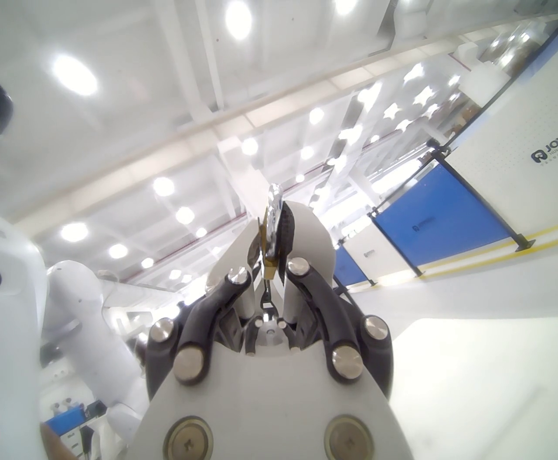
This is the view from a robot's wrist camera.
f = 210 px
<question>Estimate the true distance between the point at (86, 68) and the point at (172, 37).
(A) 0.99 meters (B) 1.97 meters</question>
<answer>(A)</answer>
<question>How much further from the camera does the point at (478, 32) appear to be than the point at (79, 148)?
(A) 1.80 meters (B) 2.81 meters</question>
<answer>(A)</answer>
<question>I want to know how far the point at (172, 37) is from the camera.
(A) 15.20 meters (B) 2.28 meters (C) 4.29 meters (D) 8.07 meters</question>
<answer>(B)</answer>
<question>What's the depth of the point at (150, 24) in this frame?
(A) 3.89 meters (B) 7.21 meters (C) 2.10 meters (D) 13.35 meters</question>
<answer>(C)</answer>
